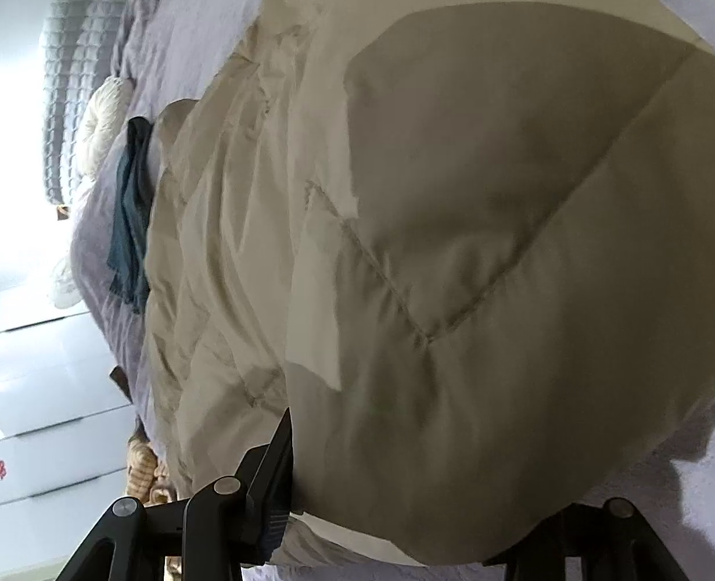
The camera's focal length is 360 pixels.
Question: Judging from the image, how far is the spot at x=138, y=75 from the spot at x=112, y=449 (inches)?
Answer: Somewhere around 67.7 in.

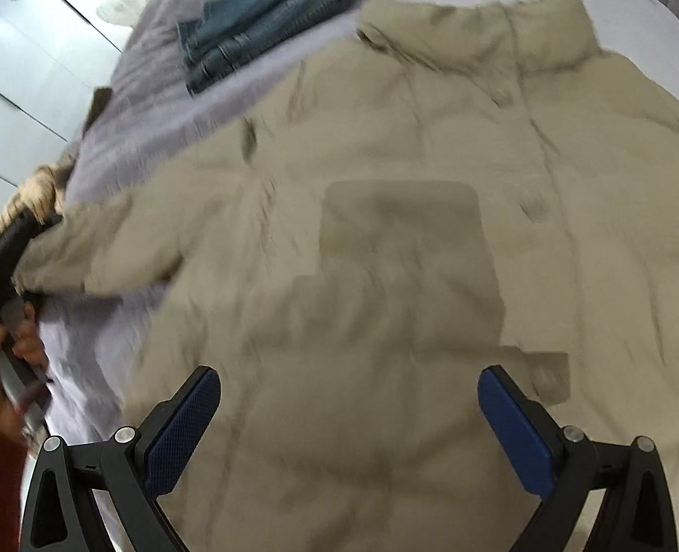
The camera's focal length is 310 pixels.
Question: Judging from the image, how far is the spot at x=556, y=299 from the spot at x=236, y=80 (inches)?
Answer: Somewhere around 17.1 in.

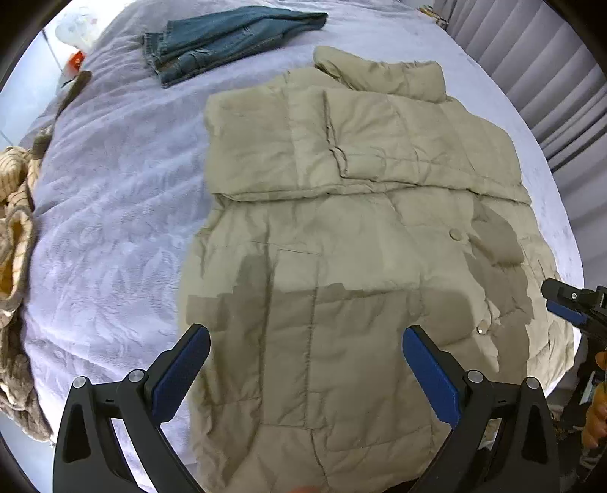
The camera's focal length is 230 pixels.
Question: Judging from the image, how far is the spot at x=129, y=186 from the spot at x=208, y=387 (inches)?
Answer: Somewhere around 8.6 in.

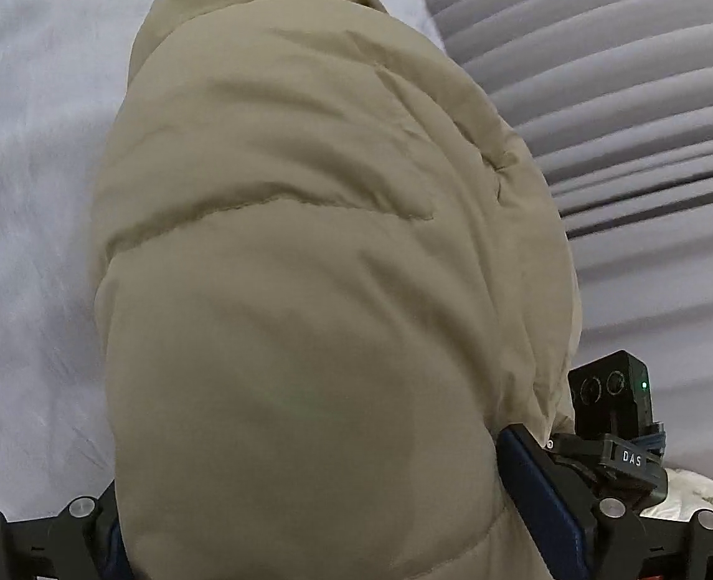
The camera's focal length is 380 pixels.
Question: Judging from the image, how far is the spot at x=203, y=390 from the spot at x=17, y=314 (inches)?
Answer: Somewhere around 6.5 in.

